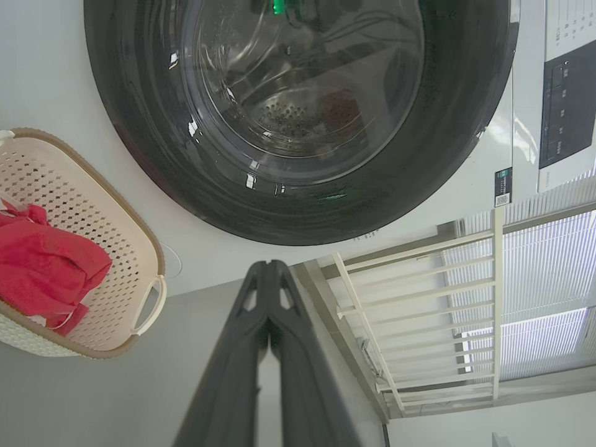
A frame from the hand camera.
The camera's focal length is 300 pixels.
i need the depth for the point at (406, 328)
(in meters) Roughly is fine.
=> 2.30 meters
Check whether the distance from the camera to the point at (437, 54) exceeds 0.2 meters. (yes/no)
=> Yes
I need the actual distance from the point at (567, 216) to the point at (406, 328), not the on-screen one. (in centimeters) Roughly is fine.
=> 121 centimeters
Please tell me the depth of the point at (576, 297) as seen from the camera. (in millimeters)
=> 2079 millimeters
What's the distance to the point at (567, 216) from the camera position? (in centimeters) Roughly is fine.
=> 171 centimeters
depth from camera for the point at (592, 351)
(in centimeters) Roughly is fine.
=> 246 centimeters
